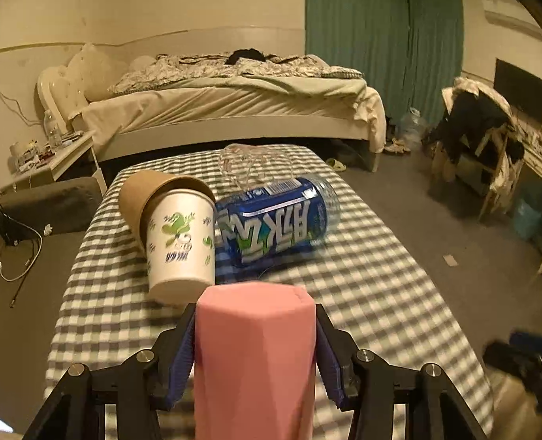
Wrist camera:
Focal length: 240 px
Are the camera and the blue-labelled plastic bottle seen at x=274, y=227 separated by more than 10 cm?
(A) Yes
(B) No
(A)

Are the camera and the white paper cup seen at x=179, y=243 separated by more than 10 cm?
(A) No
(B) Yes
(B)

Are the camera and the point at x=347, y=61 separated by more than 180 cm?
(A) No
(B) Yes
(B)

Are the camera and the pink faceted cup seen at x=255, y=376 separated by more than 4.5 cm?
(A) No
(B) Yes
(B)

Are the camera and the checkered table seen at x=381, y=294 separated by more than 50 cm?
(A) Yes
(B) No
(B)

Are the camera and the point at x=389, y=64 separated by more than 490 cm?
(A) Yes
(B) No
(B)

